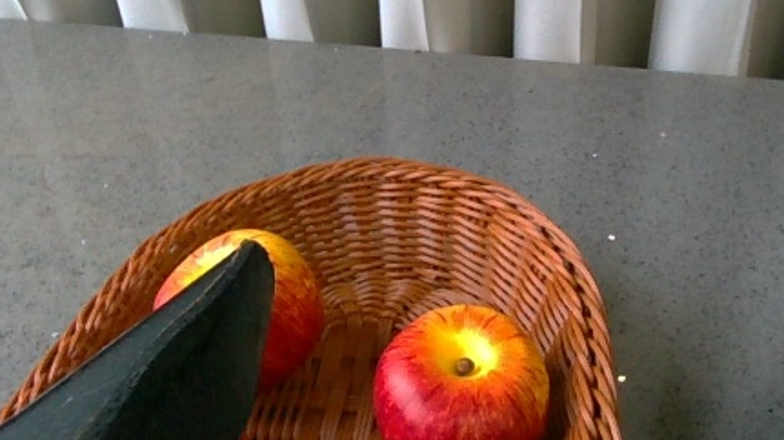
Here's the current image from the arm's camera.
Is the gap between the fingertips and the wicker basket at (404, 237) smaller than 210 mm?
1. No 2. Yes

1.

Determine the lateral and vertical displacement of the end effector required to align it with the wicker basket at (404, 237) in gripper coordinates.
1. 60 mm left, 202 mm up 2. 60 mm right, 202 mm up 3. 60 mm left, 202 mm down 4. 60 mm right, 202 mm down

3.

